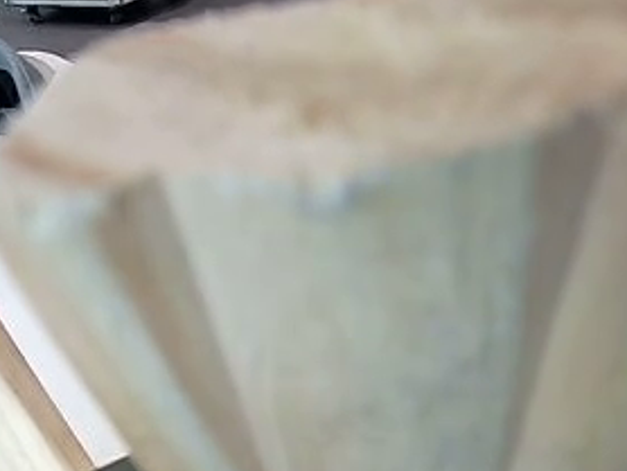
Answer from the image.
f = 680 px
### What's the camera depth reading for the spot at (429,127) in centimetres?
4.3

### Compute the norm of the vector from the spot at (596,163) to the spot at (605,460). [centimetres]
2.9

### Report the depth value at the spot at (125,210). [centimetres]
4.5

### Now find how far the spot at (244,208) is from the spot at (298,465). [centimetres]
2.4

